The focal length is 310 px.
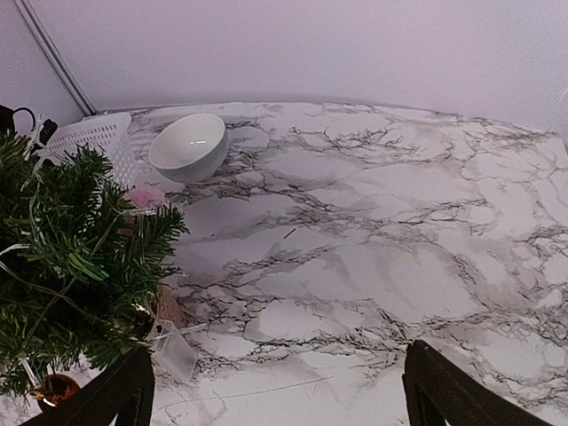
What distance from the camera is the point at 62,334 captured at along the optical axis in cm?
14.1

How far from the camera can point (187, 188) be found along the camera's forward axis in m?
0.446

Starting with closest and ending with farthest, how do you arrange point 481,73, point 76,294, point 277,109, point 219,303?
point 76,294 < point 219,303 < point 481,73 < point 277,109

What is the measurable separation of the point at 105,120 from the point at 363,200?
423mm

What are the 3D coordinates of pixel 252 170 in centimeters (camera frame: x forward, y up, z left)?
(43.7, 5.7, 3.4)

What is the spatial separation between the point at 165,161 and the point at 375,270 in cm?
32.1

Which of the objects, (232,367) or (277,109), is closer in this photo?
(232,367)

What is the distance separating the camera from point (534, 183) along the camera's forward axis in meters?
0.317

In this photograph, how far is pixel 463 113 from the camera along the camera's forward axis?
0.417 metres

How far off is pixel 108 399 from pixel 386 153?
413 mm

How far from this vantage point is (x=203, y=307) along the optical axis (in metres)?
0.326

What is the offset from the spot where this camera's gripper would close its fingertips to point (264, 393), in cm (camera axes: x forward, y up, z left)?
(16.4, -12.4, 1.2)

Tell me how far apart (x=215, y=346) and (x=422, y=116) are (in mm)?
437

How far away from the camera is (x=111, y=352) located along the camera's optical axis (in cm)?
15.5

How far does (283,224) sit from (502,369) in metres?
0.298

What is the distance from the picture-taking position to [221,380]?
27.3 cm

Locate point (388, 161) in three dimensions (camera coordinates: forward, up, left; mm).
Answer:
(394, 66, -152)

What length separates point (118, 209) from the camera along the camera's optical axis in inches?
6.99

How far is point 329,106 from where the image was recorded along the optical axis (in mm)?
492

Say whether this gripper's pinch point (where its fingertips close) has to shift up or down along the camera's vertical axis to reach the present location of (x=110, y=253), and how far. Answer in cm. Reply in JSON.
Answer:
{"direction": "up", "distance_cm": 2.6}

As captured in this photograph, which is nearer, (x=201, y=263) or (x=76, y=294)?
(x=76, y=294)

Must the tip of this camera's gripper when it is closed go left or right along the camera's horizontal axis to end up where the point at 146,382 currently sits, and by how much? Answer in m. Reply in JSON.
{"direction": "left", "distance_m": 0.045}

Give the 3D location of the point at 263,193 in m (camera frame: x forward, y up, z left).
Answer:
(0.406, 0.022, 0.017)

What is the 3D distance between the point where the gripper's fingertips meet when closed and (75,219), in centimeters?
13.6

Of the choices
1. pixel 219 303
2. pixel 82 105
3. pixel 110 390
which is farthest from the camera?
pixel 82 105

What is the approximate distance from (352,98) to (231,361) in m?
0.434

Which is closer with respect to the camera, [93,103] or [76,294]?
[76,294]
